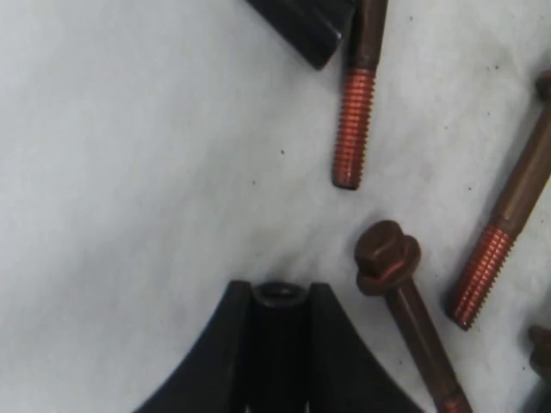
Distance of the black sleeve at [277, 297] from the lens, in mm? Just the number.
107

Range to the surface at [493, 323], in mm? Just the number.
144

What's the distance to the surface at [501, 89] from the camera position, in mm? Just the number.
130

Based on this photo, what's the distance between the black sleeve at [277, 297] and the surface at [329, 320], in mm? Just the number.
16

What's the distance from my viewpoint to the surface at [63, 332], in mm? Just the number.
115

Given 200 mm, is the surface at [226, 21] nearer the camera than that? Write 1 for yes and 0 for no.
1

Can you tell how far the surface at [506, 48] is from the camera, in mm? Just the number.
128

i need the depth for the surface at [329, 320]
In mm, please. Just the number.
97

